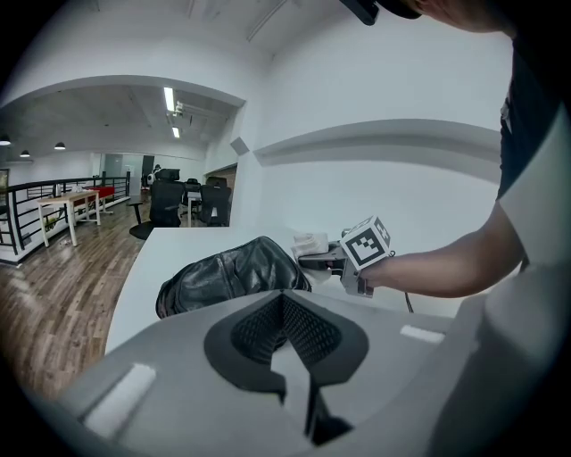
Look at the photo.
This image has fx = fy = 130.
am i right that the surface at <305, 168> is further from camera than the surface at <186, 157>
no

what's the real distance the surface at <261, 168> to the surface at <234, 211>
approx. 0.71 meters

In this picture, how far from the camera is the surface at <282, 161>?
approx. 1.28 meters

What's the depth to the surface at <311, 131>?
approx. 0.77 meters

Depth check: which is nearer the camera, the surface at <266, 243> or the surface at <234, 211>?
the surface at <266, 243>

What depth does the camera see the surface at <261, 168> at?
approx. 1.59 meters

